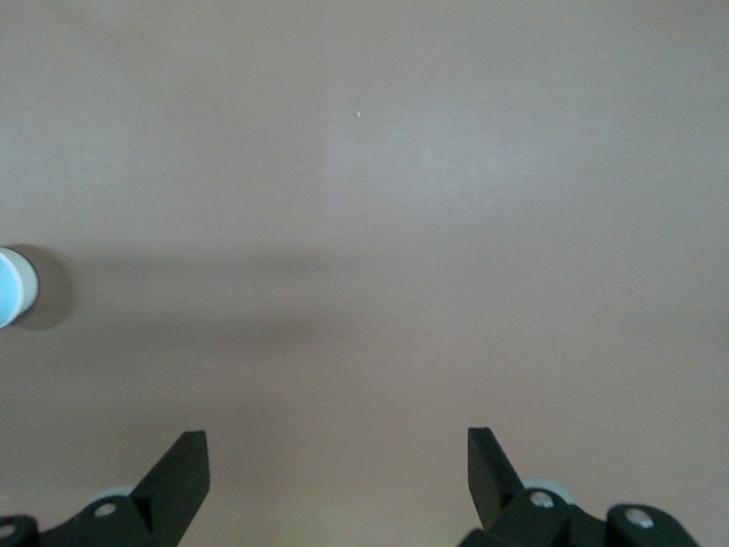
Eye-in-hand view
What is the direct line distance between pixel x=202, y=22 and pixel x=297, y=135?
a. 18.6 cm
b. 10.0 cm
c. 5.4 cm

a

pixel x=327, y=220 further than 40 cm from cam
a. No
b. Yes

b

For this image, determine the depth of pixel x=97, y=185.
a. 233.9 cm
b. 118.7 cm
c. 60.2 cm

c

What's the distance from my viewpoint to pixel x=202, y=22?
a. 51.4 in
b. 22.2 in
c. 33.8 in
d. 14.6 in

b

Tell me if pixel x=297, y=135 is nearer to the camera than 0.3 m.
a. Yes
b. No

b

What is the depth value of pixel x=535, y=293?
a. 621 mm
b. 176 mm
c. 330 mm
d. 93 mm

a

